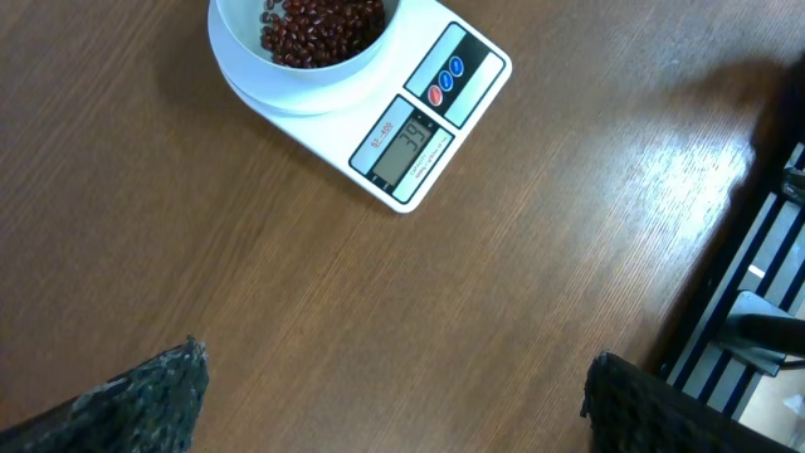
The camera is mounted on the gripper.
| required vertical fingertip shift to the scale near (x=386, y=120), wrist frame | 0.3 inches up |
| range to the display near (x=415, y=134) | 12.5 inches |
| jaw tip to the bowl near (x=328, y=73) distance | 8.6 inches |
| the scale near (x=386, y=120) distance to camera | 12.4 inches |
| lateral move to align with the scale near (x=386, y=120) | 0.5 inches left |
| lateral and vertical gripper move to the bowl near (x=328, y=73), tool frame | 1.9 inches left, 1.8 inches up |
